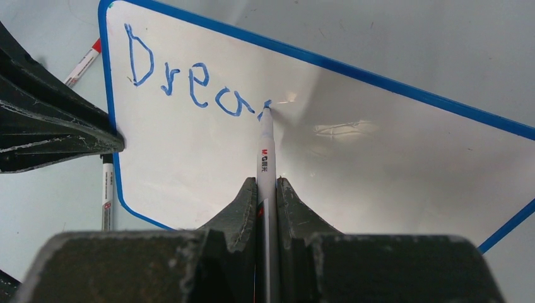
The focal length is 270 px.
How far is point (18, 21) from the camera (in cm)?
37.4
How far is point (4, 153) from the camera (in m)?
0.188
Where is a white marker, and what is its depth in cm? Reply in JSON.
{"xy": [268, 276], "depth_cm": 9.0}
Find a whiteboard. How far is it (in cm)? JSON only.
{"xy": [402, 162], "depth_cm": 17.5}
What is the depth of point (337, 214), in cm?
21.3
